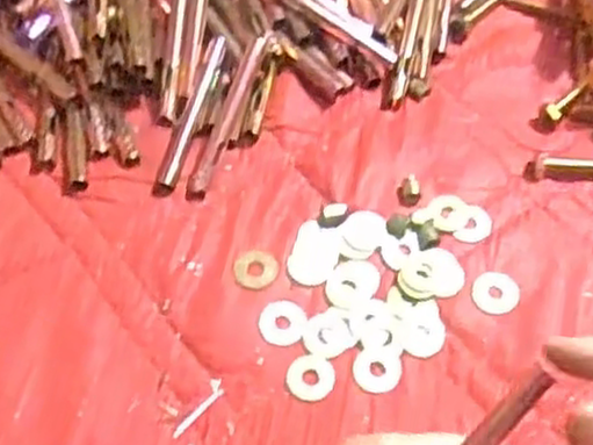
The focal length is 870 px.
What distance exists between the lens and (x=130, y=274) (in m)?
0.43

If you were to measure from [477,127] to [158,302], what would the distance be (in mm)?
200

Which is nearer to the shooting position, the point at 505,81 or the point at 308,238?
the point at 308,238

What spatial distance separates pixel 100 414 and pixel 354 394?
4.47 inches

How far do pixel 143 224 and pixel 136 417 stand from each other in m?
0.10

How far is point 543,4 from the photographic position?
52.3 cm

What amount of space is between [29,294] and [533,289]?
24.3 cm

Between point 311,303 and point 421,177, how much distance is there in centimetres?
9.4

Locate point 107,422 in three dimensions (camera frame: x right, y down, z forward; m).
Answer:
(-0.083, 0.088, 0.386)

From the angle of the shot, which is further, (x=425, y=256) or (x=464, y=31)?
(x=464, y=31)

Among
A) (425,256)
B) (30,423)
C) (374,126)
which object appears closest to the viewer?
(30,423)

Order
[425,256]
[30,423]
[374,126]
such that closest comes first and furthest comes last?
1. [30,423]
2. [425,256]
3. [374,126]

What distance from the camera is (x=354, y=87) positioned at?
1.613 ft

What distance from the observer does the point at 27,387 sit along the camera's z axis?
39.2cm

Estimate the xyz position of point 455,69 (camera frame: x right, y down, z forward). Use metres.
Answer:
(0.093, -0.089, 0.504)

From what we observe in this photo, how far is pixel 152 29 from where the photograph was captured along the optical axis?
0.48 metres

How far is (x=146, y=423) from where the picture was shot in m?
0.39

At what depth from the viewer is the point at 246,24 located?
490mm

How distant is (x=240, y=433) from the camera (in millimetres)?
389

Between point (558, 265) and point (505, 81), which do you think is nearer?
point (558, 265)

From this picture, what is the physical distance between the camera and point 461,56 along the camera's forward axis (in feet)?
1.67

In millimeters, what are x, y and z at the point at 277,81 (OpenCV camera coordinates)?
(-10, -79, 489)

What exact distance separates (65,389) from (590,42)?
13.84 inches
